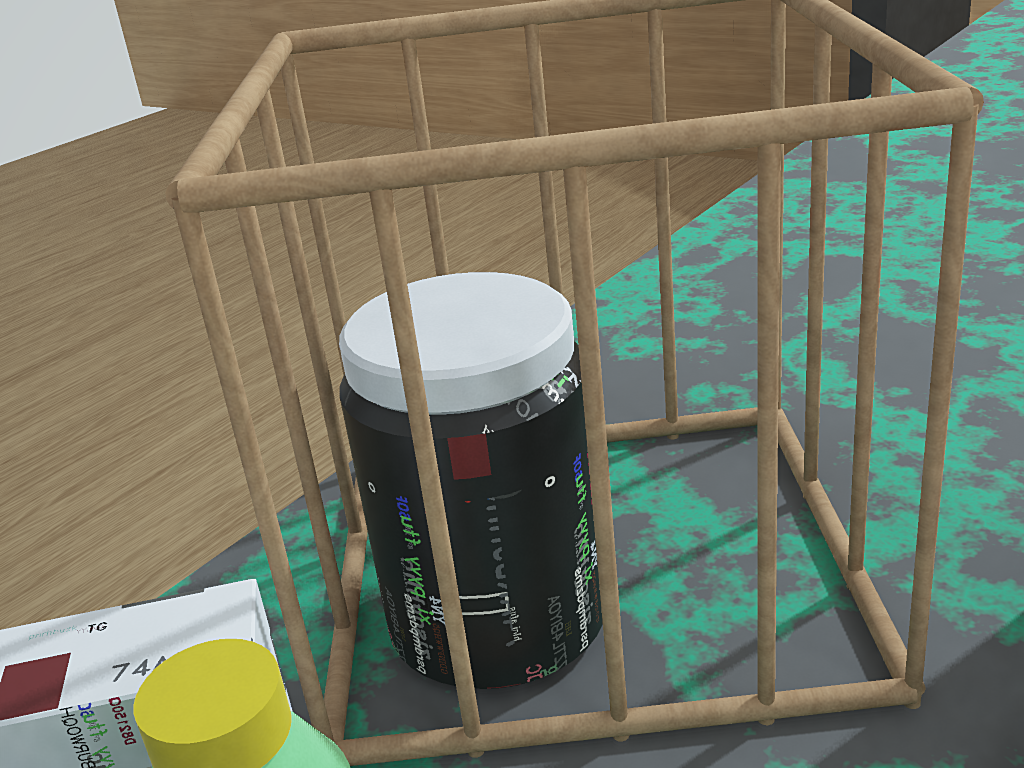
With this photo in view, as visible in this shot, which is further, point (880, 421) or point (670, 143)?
point (880, 421)

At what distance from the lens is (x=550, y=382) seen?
33.9cm

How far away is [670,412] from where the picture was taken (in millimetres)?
502

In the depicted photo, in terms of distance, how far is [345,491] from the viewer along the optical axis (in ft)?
1.459

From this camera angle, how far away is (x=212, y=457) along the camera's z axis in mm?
2317

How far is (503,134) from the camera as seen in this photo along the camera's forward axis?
4.115 m

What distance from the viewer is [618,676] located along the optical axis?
1.123ft

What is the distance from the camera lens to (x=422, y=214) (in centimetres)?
348.6

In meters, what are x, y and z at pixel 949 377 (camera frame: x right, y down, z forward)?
(0.117, -0.002, 0.296)

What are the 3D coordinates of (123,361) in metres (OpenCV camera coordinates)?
(-0.972, -0.056, 2.774)

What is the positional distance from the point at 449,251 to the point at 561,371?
2875 mm

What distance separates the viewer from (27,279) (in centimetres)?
335.4

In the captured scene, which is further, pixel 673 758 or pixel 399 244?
pixel 673 758

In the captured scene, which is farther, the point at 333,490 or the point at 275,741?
the point at 333,490

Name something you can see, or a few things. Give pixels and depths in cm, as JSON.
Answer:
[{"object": "jar", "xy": [487, 475], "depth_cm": 33.3}]

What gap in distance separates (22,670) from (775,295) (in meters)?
0.212

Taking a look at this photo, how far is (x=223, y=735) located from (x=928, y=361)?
0.427 meters

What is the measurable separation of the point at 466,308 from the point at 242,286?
287.6 centimetres
